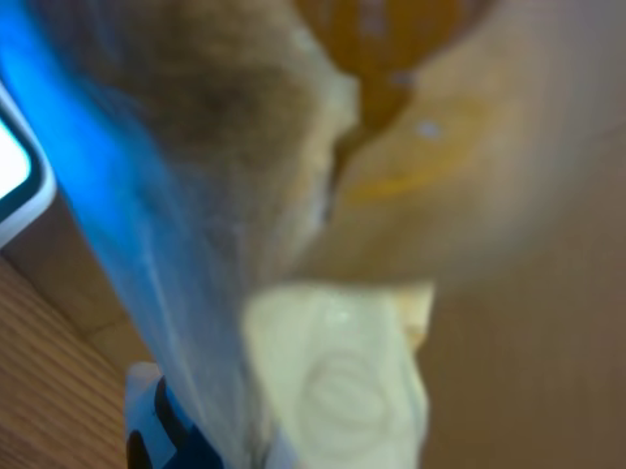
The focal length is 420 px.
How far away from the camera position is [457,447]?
1.301ft

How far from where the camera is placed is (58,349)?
0.239 m

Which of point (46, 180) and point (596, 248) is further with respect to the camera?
point (596, 248)

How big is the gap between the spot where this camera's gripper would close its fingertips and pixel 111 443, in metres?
0.219

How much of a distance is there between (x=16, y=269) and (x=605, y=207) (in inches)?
13.85

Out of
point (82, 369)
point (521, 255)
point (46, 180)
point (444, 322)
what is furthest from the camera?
point (444, 322)

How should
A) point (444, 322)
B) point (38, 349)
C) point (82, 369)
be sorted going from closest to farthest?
point (38, 349) → point (82, 369) → point (444, 322)

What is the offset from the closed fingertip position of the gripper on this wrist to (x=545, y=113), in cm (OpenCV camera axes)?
(13.5, -10.1, 14.7)

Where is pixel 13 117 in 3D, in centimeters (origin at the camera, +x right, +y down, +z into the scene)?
(-11.8, -4.6, 15.6)

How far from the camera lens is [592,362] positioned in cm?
34.3

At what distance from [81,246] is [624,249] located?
1.132 feet

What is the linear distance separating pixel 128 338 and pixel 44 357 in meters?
0.079

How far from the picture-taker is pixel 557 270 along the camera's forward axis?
11.46 inches

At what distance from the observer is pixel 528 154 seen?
0.833ft

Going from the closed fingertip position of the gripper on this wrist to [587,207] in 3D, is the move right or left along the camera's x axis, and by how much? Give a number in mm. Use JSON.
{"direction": "right", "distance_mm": 172}

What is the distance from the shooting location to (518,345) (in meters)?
0.328

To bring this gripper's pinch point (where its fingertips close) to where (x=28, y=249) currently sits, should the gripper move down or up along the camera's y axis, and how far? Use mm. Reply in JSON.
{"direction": "up", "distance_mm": 25}

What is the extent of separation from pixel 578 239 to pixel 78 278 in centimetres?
32.2

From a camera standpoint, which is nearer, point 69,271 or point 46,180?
point 46,180

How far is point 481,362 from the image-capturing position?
33.6cm

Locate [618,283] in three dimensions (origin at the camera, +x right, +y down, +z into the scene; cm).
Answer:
(20.5, 3.3, 30.1)

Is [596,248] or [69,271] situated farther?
[596,248]

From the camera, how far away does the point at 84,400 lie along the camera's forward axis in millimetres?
245

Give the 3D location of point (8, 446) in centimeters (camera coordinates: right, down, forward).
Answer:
(-14.7, 10.2, 19.1)

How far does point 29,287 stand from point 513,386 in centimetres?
36.0

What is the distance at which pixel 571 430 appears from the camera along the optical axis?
15.37 inches

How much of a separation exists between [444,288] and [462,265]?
0.067 ft
